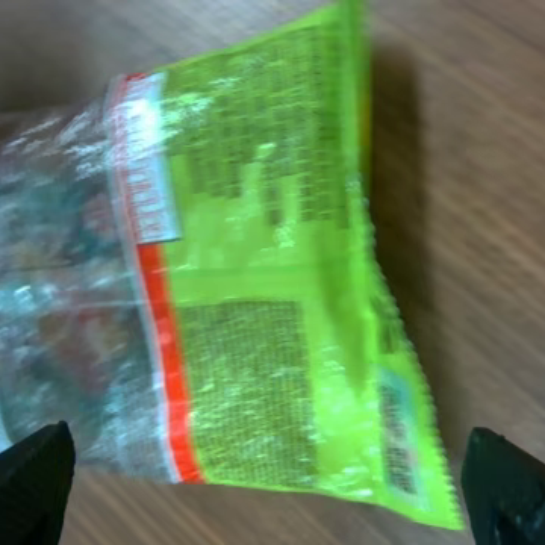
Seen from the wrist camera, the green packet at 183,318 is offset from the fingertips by 2.4 cm left.
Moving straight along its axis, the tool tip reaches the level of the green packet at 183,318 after 5.1 cm.
